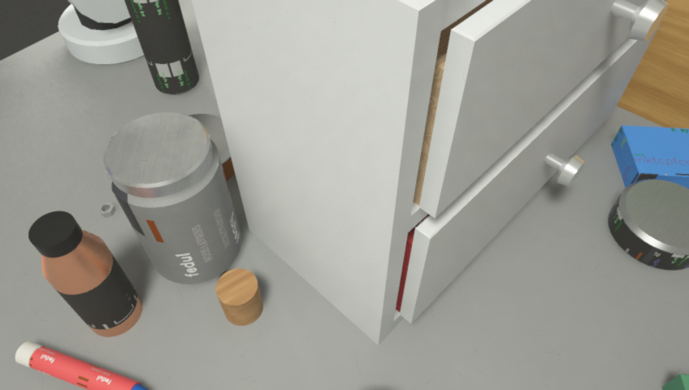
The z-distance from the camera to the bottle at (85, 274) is 37 cm.
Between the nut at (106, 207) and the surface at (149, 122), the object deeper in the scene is the nut at (106, 207).
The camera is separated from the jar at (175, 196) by 38 cm.
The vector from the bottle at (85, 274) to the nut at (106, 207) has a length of 16 cm.
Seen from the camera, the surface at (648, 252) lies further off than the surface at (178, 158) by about 9 cm.
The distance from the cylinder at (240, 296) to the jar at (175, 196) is 10 cm.
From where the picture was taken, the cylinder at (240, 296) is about 42 cm away.
